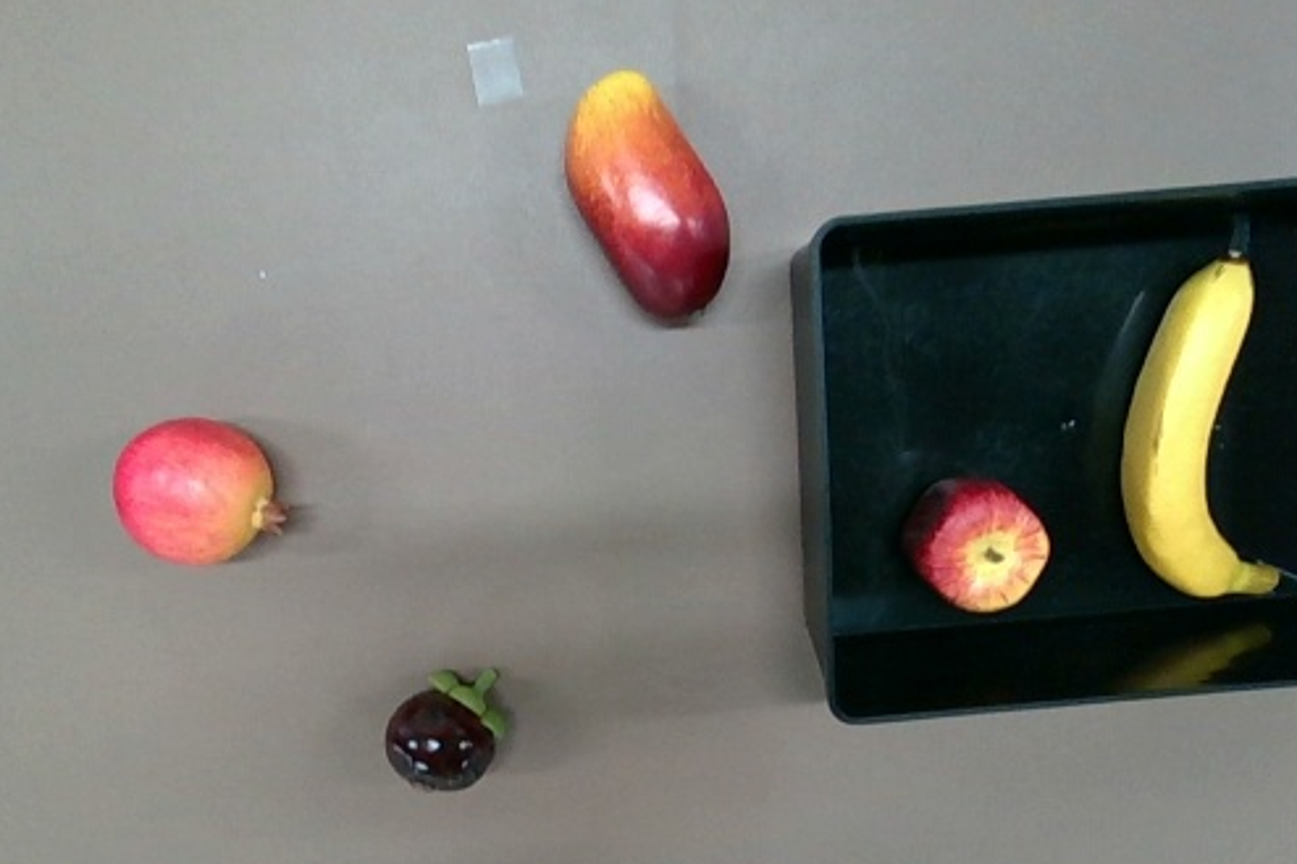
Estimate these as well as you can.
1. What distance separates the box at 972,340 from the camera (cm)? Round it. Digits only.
56
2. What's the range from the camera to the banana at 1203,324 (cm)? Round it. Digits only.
52
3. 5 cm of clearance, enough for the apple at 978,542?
No.
